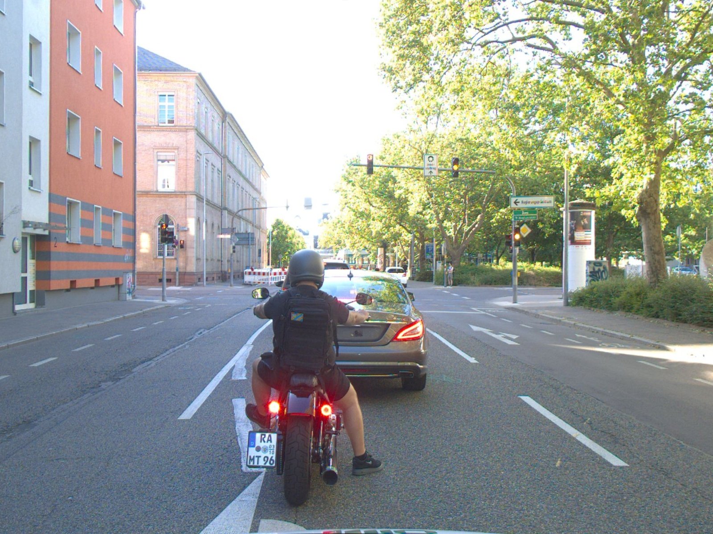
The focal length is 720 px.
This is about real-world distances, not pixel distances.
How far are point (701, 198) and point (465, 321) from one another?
8.12 m

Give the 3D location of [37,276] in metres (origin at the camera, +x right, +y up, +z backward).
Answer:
(-9.69, -0.27, -21.65)

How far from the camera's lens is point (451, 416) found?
7458 mm

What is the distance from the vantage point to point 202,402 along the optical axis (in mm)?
8101

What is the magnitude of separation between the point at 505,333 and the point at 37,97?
48.1 feet

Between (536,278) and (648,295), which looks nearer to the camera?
(648,295)

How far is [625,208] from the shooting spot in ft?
71.8

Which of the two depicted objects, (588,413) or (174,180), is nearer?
(588,413)

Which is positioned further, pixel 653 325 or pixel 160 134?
pixel 160 134

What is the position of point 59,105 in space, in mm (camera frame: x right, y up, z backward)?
(-9253, 4789, -22162)

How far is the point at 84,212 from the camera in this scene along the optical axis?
24594 millimetres

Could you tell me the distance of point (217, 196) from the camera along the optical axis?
57.7m

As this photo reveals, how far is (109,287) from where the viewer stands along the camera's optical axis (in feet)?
91.6

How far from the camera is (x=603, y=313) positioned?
22648 mm

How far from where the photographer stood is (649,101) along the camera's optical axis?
1775 cm

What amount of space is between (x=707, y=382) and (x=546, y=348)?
3.96 meters

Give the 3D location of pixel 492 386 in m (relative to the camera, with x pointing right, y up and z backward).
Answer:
(1.72, -1.45, -9.18)

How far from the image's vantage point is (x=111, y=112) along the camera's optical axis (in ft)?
90.6

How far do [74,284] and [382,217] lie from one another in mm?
50796

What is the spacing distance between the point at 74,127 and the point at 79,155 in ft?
3.05

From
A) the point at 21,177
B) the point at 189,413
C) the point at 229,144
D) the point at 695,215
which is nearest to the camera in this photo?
the point at 189,413

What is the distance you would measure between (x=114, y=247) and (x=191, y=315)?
751cm

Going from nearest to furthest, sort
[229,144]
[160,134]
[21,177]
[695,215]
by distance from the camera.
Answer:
[21,177] < [695,215] < [160,134] < [229,144]
